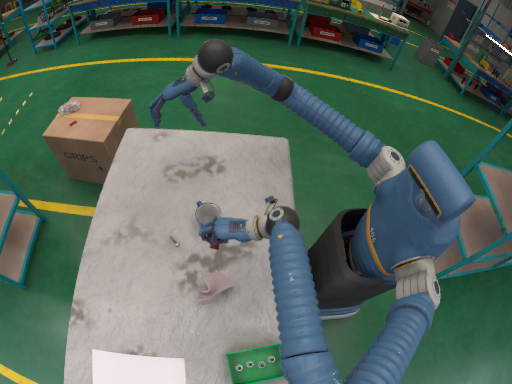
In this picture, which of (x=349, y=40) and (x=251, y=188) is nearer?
(x=251, y=188)

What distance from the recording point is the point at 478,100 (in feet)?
13.985

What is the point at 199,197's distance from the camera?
3.238ft

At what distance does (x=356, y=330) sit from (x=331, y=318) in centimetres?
28.6

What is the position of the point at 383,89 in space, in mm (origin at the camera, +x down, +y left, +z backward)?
(-1537, -1912, -3334)

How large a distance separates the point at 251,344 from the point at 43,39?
5.984 metres

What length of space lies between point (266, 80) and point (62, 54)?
4503 millimetres

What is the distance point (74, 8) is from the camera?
2658 millimetres

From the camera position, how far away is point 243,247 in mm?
899

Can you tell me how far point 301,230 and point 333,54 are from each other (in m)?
3.270

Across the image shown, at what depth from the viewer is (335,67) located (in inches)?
135.62

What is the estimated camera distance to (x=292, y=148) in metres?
2.367

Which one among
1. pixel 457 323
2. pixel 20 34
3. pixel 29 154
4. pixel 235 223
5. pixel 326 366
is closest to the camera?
pixel 326 366

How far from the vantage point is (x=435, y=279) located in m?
0.619

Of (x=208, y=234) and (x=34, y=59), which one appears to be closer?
(x=208, y=234)

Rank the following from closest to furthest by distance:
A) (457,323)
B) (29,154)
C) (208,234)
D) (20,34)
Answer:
(208,234), (457,323), (29,154), (20,34)

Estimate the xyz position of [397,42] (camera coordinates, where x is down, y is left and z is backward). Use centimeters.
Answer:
(-353.5, -334.6, -474.5)

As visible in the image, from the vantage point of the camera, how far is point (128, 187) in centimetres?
96.8

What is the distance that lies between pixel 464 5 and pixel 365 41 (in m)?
7.014

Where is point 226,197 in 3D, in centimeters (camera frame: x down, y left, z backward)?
(2.1, 11.5, -100.2)

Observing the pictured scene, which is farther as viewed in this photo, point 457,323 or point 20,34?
point 20,34

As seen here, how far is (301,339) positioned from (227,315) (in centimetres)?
43.7

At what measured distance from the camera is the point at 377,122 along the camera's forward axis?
282.1cm
